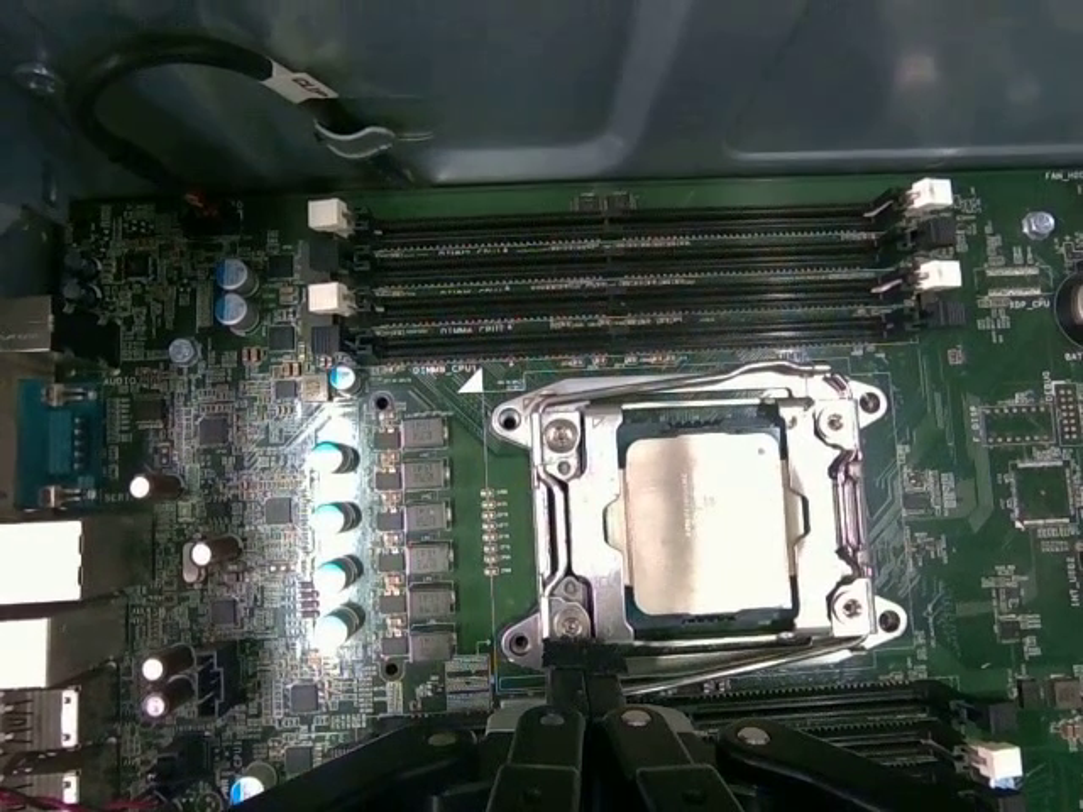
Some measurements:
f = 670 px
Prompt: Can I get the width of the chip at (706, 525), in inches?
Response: about 1.6 inches

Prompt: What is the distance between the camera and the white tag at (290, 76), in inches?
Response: about 5.3 inches

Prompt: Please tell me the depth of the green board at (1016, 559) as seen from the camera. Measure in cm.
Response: about 17.5 centimetres

